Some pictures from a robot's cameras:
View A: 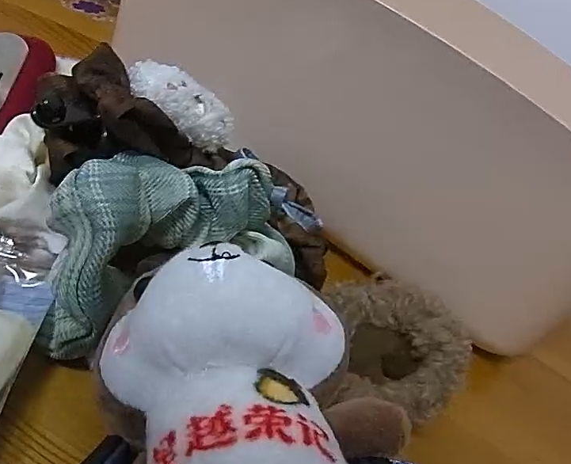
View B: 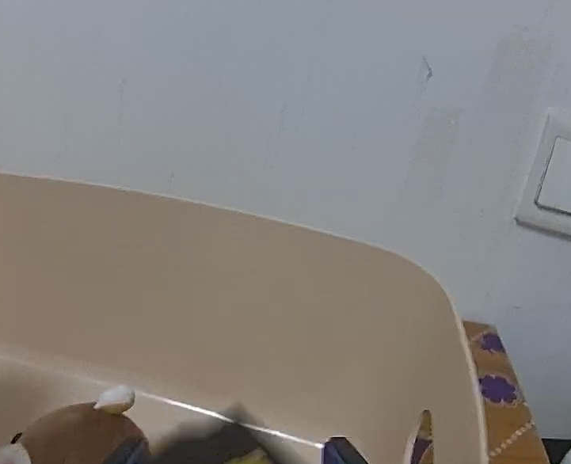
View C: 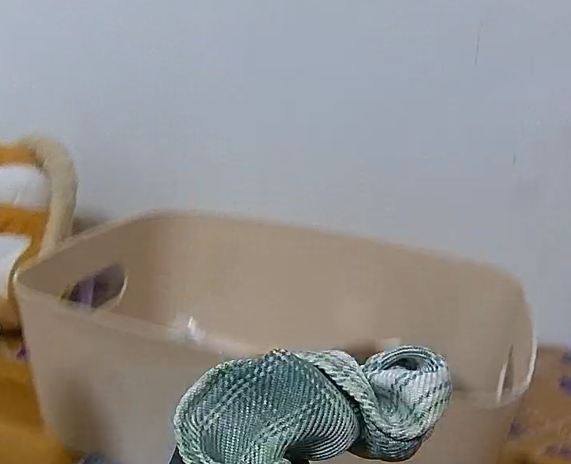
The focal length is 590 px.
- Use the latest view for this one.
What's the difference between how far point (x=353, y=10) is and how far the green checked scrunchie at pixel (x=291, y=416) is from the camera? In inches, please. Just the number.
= 16.0
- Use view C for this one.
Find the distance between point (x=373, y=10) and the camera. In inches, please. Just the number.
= 20.0
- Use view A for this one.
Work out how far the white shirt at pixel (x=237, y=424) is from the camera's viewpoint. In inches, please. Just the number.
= 4.0
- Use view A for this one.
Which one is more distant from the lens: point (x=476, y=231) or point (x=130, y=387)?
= point (x=476, y=231)
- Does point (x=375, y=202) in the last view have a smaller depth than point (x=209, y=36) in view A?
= no
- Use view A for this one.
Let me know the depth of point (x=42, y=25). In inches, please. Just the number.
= 13.8
